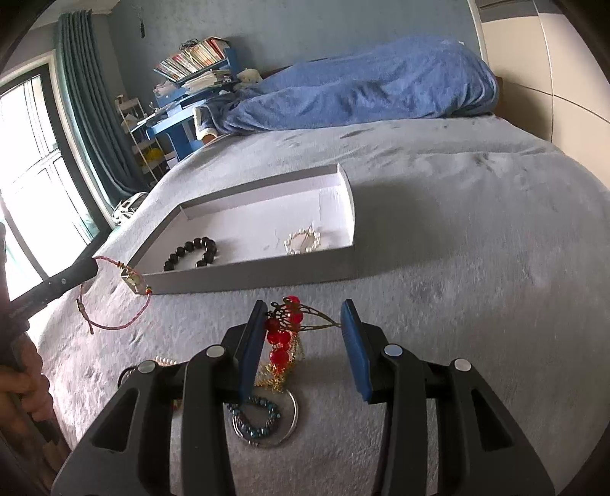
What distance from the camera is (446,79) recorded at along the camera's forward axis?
1.859ft

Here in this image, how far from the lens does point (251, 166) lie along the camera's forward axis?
1.814ft

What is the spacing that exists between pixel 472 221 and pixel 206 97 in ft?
5.072

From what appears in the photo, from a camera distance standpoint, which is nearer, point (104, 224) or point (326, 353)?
point (326, 353)

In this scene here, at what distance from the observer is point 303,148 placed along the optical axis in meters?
0.555

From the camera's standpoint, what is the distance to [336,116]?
821 millimetres

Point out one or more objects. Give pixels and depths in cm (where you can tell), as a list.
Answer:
- pink cord bracelet (114, 324)
- pearl strand (163, 361)
- shallow grey tray (247, 277): 20.7 cm

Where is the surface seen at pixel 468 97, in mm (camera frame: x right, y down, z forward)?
(606, -558, 550)

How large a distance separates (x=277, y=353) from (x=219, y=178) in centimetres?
53.4

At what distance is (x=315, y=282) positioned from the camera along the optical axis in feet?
0.673

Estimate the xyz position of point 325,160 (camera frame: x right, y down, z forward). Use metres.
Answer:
(0.048, -0.188, 0.462)

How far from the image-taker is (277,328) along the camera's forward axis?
0.381 feet

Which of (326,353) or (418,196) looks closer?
(326,353)

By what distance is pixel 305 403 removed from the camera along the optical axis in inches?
4.97

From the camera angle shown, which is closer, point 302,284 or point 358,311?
point 358,311

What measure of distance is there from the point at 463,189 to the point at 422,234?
0.418 ft

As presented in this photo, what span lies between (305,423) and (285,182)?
30.9 centimetres

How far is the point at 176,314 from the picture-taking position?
0.707ft
